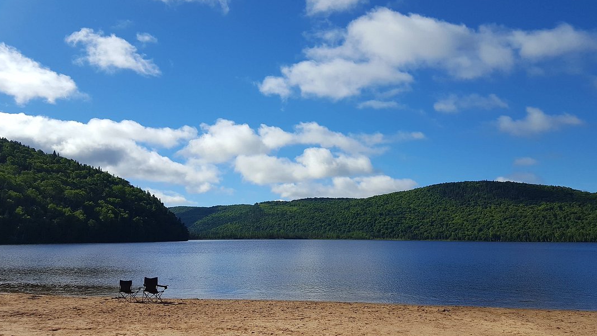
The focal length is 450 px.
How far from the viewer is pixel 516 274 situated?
188 ft

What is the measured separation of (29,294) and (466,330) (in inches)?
1078

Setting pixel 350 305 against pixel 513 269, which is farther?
pixel 513 269

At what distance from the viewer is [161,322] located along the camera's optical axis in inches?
815

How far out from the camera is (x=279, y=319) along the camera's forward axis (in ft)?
73.2

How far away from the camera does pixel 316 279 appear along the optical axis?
4862 centimetres

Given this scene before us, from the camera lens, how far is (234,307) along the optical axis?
26445 millimetres

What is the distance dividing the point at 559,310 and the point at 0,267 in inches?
2226

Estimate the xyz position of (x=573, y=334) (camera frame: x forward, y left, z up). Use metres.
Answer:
(19.65, -12.07, -7.28)

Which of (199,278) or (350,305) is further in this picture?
(199,278)

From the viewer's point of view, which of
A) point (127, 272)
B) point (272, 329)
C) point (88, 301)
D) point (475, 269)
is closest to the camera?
point (272, 329)

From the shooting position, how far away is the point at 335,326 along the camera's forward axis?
20.1 meters

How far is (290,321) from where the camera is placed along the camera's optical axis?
21.7 m

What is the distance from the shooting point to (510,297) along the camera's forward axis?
35807 mm

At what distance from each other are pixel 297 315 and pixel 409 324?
5.81 meters

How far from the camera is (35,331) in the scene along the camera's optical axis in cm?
1797

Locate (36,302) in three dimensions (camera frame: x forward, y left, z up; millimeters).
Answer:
(26765, 15251, -7810)

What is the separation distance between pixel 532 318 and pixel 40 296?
97.1 ft

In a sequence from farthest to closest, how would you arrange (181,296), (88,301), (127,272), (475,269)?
(475,269) > (127,272) > (181,296) > (88,301)

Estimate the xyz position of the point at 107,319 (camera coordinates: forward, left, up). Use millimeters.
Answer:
(21494, 8969, -7077)

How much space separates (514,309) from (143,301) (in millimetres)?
23137

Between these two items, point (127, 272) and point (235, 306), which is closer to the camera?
point (235, 306)

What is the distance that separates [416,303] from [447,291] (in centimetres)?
897
